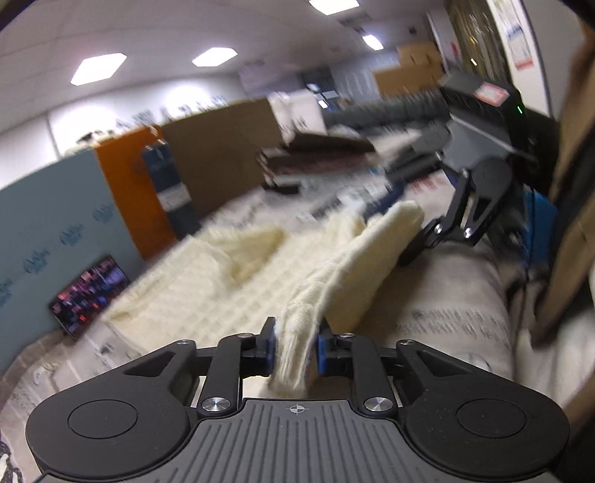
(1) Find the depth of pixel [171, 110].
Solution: Approx. 163.2 in.
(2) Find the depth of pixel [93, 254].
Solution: Approx. 16.3 in.
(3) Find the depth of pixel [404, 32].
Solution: Approx. 163.7 in.
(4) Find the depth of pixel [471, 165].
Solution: Approx. 8.8 in.
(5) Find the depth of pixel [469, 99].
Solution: Approx. 7.4 in.
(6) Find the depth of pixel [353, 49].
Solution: Approx. 198.1 in.
